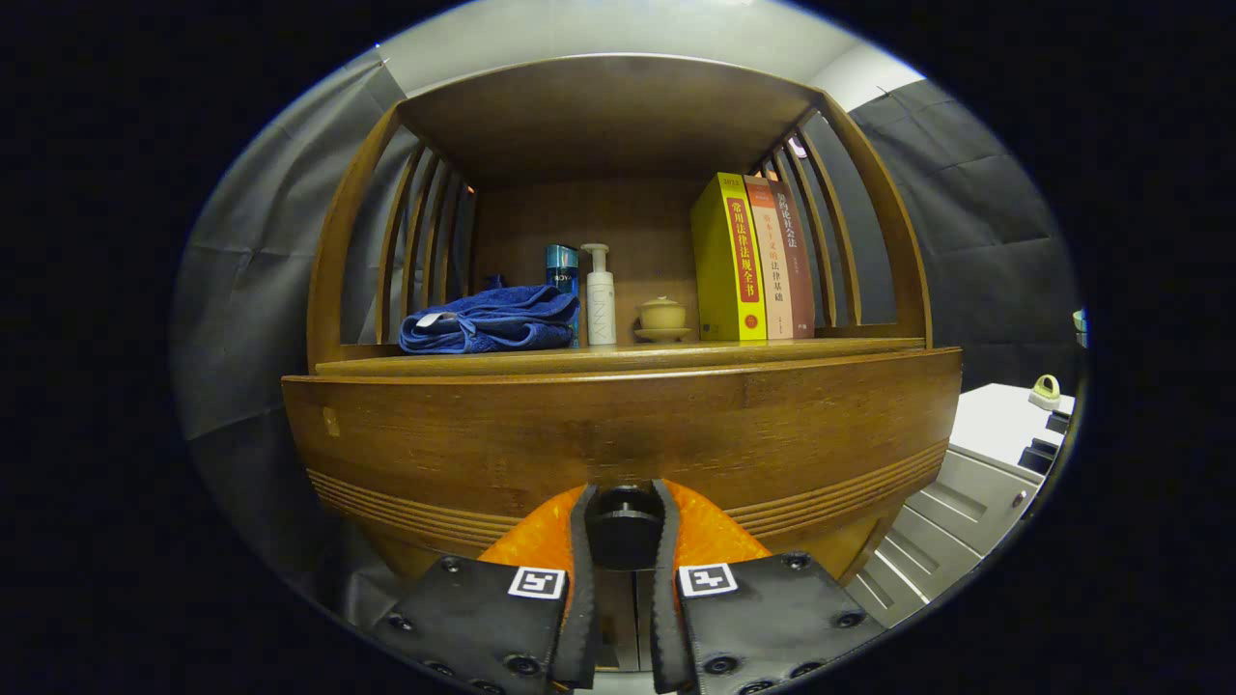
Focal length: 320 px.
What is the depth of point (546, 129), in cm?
34.3
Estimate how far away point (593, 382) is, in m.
0.148
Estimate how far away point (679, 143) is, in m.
0.403
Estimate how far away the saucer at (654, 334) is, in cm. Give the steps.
True size: about 7.6 cm
Edge pixels: (636, 335), (687, 334)
Size in pixels = sqrt((687 - 636)^2 + (335 - 334)^2) = 51 px
Distance from the camera = focal length * true size / size in pixels = 320 * 7.6 / 51 = 47.7 cm
